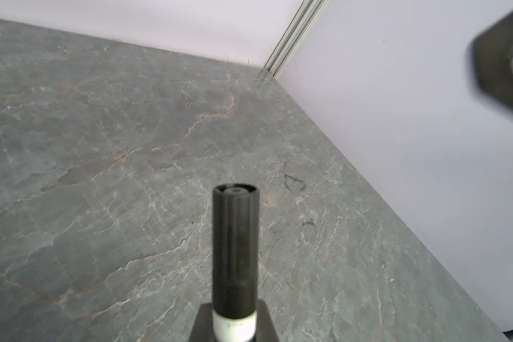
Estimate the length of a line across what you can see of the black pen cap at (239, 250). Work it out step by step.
Actual span ≈ 1.3 cm
Edges: (212, 250), (258, 251)
Span in pixels = √((258 - 212)² + (251 - 250)²) = 46 px
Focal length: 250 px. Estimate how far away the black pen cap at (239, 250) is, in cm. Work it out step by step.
Distance from the camera = focal length × actual span / span in pixels = 250 × 1.3 / 46 = 7.1 cm
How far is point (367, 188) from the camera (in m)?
0.496
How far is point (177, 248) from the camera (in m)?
0.217
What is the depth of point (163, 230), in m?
0.220
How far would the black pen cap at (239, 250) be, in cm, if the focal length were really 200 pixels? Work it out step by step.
Distance from the camera = focal length × actual span / span in pixels = 200 × 1.3 / 46 = 5.7 cm
